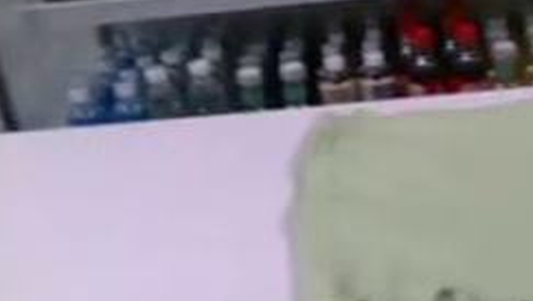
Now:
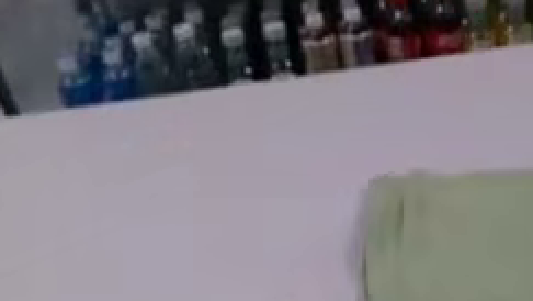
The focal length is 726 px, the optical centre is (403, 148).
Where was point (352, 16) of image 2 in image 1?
[373, 61]
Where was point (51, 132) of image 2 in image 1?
[3, 159]
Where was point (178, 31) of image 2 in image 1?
[193, 67]
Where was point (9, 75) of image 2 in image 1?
[20, 104]
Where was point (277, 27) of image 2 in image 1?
[295, 68]
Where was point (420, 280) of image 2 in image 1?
out of view
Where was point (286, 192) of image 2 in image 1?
[242, 242]
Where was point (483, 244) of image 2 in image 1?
out of view
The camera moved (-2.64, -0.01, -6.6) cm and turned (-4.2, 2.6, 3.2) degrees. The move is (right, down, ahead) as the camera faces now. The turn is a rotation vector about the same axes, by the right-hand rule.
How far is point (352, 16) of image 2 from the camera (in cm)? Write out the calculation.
Same point in image 1: (373, 61)
Lens distortion: small
Without the rotation = (373, 61) rotated by (4.2, -2.6, -3.2) degrees = (333, 9)
Shift in x = 333 − 352 = -19 px
Pixels from centre = 333 − 403 = -70 px
Depth = (focal length × move right − pixels from centre × move ahead) ÷ shift = (726 × (-2.64) − (-70) × (-6.6)) ÷ (-19) = (-1916.64 − 462) ÷ (-19) = -2378.64 ÷ (-19) = 125.2 cm
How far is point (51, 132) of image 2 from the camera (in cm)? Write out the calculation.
Same point in image 1: (3, 159)
Lens distortion: small
Without the rotation = (3, 159) rotated by (4.2, -2.6, -3.2) degrees = (-41, 129)
Shift in x = -41 − 51 = -92 px
Pixels from centre = -41 − 403 = -444 px
Depth = (focal length × move right − pixels from centre × move ahead) ÷ shift = (726 × (-2.64) − (-444) × (-6.6)) ÷ (-92) = (-1916.64 − 2930.4) ÷ (-92) = -4847.04 ÷ (-92) = 52.7 cm
